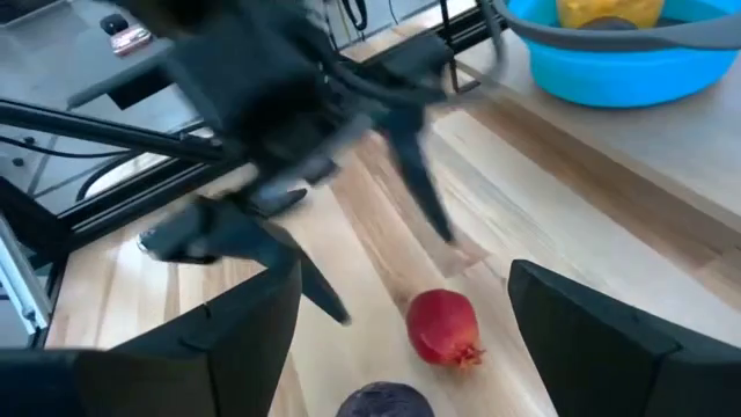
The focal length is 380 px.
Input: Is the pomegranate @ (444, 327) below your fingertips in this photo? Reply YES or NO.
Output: YES.
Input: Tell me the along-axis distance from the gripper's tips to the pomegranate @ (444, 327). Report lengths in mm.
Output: Roughly 86 mm.
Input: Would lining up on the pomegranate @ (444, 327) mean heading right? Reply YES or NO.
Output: YES.
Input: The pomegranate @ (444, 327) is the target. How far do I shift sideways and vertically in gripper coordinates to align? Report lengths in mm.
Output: 32 mm to the right and 86 mm down.
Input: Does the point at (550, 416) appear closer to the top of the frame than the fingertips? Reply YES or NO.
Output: NO.
